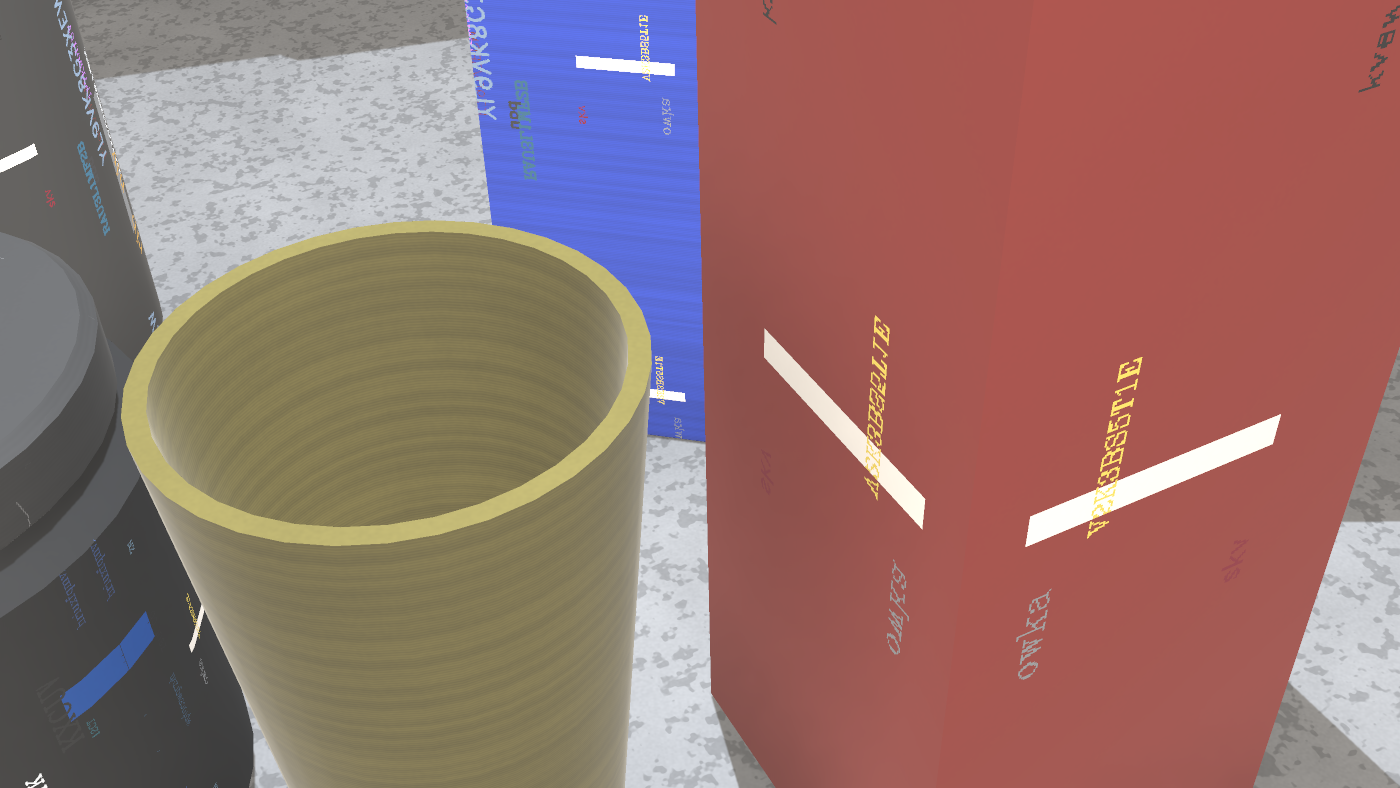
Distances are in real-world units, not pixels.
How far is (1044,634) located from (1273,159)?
0.07 m

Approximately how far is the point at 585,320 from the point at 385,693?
0.191 feet

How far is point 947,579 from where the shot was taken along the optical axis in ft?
0.64

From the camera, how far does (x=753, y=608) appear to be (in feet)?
0.86

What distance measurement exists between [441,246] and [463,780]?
75 mm

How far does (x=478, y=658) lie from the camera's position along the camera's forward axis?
0.19 metres

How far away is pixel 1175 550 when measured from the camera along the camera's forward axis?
8.31 inches

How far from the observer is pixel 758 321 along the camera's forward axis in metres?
0.22

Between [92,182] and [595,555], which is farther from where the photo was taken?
[92,182]

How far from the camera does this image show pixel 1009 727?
217 mm

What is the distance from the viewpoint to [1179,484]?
202mm

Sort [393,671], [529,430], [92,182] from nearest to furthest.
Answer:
1. [393,671]
2. [529,430]
3. [92,182]

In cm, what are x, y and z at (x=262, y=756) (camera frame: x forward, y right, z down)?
(28.9, -8.2, 6.8)

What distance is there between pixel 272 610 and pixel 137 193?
297mm

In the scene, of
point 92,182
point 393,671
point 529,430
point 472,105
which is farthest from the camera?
point 472,105

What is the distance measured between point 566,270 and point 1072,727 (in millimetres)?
99

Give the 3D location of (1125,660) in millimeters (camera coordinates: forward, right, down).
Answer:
(222, 61, 38)

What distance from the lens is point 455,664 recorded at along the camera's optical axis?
7.46 inches

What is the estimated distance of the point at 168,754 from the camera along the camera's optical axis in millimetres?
244

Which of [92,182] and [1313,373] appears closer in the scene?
[1313,373]

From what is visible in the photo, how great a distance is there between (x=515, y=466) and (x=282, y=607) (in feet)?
0.21

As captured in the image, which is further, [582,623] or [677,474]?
[677,474]

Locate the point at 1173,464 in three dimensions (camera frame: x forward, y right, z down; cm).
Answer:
(19.9, 6.1, 0.9)
